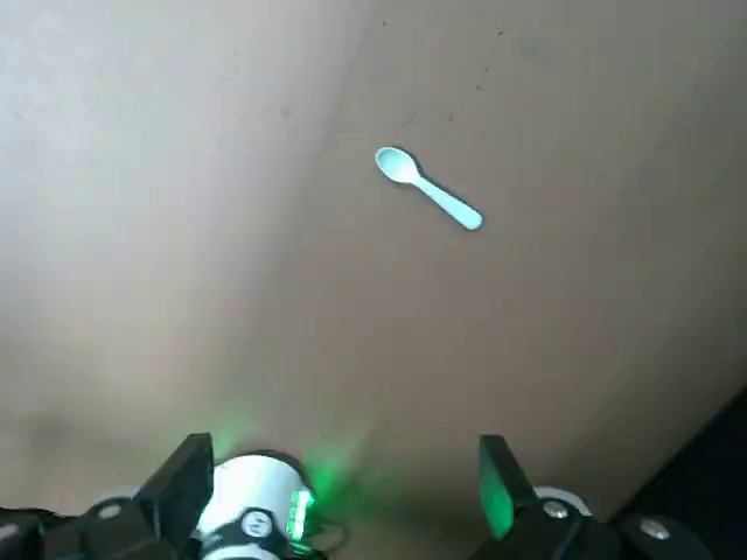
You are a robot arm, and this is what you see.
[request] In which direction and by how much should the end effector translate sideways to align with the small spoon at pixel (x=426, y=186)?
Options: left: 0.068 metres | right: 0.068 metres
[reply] right: 0.068 metres
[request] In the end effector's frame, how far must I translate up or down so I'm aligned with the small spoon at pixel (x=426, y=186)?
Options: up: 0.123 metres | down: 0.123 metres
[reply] up: 0.123 metres
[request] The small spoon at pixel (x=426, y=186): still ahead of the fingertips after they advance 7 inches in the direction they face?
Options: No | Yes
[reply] Yes
